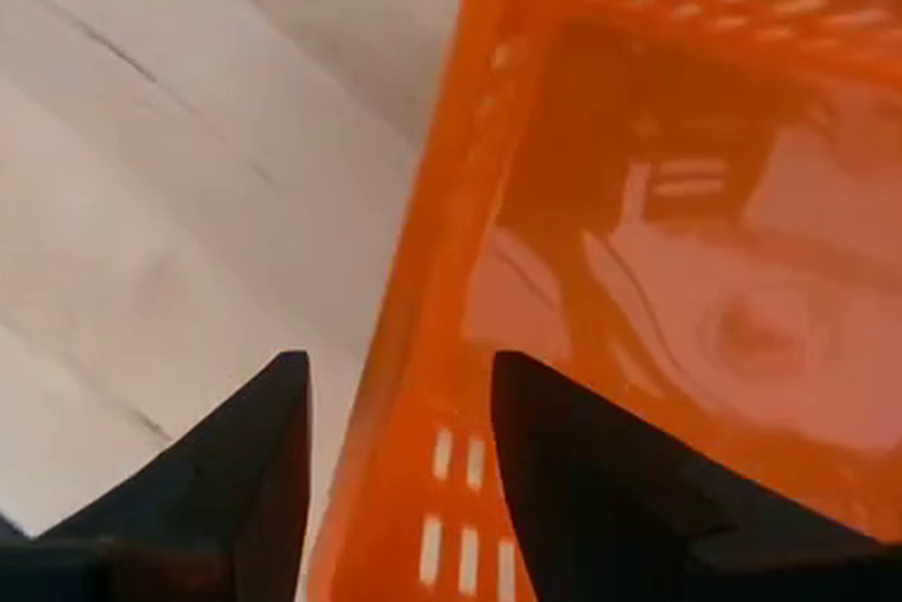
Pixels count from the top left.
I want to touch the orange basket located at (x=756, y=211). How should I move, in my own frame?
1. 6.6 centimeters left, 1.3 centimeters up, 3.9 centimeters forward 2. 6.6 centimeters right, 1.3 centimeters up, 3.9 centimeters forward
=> 2
